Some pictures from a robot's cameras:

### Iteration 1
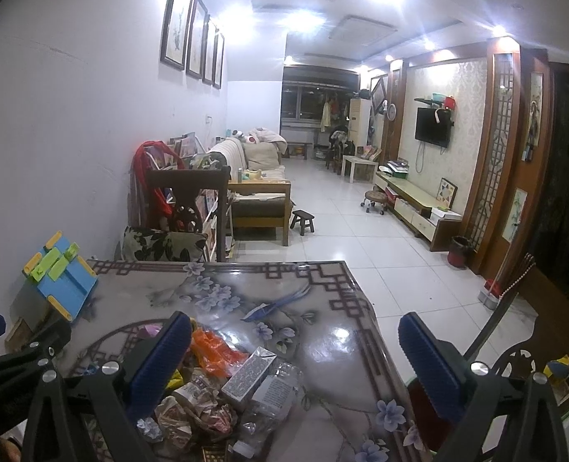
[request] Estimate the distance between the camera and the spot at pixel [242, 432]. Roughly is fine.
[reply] 29 cm
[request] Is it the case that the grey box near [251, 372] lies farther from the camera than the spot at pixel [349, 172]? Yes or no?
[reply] no
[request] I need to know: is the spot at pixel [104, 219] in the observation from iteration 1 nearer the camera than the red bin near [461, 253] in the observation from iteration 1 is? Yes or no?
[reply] yes

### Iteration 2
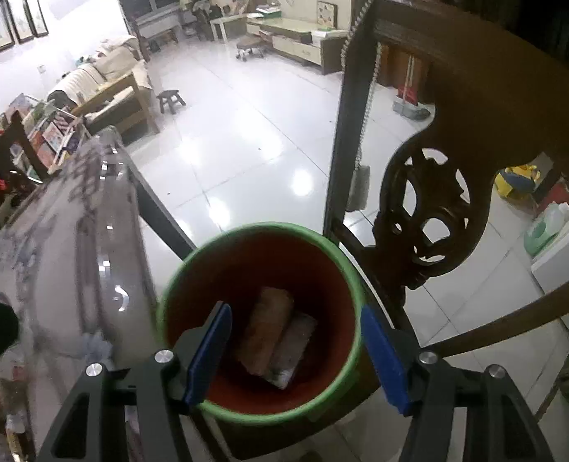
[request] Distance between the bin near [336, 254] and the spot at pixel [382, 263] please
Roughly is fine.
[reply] 16 cm
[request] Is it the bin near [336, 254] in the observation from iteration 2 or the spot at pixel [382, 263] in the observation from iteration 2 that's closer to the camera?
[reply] the bin near [336, 254] in the observation from iteration 2
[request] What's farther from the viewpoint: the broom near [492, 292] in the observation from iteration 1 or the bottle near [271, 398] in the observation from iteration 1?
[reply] the broom

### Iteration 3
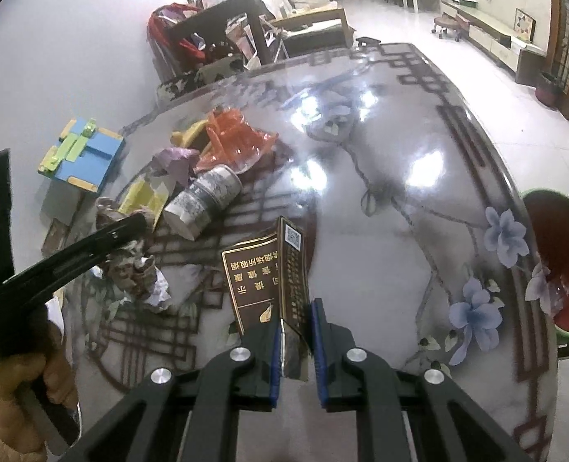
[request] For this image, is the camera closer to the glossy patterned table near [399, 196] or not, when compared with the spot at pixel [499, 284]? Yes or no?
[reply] no
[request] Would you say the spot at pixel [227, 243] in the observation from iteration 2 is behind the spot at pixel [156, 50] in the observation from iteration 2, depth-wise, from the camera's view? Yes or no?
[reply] no
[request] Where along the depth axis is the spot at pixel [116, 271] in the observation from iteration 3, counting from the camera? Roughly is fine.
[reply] 17 cm
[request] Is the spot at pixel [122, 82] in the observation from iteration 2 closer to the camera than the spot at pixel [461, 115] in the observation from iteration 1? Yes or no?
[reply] yes
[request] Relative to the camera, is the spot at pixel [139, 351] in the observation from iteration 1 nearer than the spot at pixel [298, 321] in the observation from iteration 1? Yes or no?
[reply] yes
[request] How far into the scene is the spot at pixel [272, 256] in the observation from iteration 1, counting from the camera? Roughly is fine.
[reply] 221 cm
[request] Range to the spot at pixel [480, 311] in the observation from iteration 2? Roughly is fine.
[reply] 81 cm
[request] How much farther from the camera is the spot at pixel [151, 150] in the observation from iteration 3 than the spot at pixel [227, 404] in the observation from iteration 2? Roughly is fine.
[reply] 24 cm
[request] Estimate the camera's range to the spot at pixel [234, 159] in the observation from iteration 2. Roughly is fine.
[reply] 147 cm
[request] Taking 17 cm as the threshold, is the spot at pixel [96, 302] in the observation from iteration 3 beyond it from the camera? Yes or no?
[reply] yes
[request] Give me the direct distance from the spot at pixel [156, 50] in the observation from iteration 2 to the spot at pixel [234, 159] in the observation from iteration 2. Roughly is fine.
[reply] 552 cm
